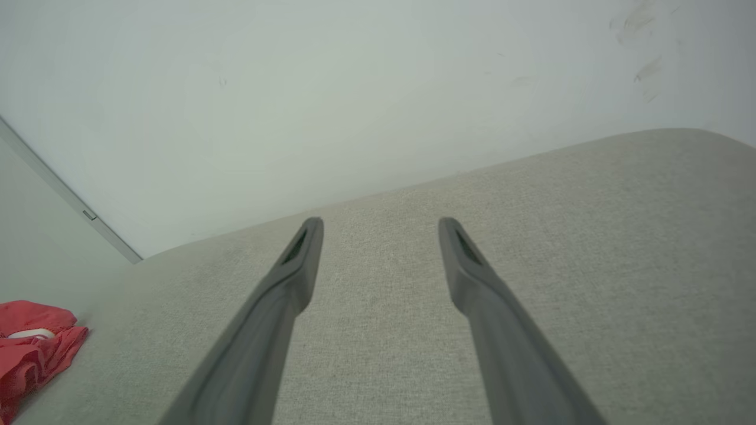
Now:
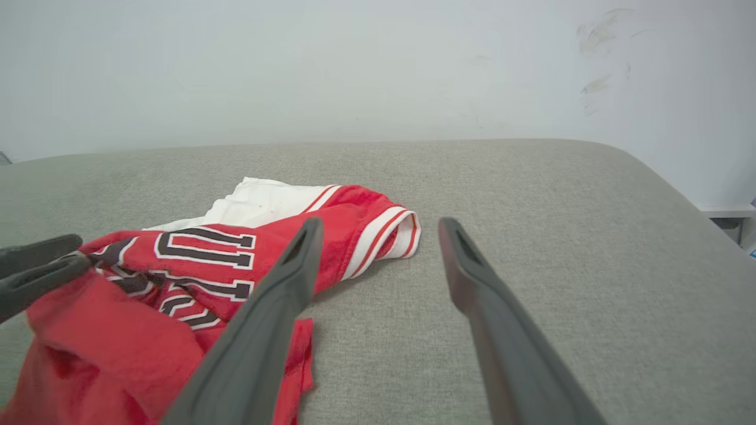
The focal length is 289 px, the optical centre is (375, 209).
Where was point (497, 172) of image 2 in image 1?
[560, 184]
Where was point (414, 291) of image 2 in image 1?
hidden
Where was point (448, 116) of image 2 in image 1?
[498, 139]
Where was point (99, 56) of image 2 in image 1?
[199, 162]
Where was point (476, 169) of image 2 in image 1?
[537, 186]
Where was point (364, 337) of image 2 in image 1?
[460, 364]
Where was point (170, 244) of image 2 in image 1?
hidden
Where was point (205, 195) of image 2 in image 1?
hidden
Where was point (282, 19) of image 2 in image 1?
[332, 98]
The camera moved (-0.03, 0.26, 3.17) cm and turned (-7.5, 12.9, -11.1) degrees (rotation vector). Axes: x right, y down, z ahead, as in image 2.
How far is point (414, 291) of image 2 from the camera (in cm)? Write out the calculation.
Match in image 1: hidden, so can't triangulate
Estimated depth ≈ 21.5 cm
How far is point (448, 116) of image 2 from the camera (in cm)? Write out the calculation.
Match in image 1: (498, 139)
Lens distortion: small
Without the rotation = (498, 139) rotated by (7.5, -12.9, 11.1) degrees = (444, 123)
Parallax in y = 123 - 116 = 7 px, too small to triangulate
Estimated depth ≈ 55.4 cm
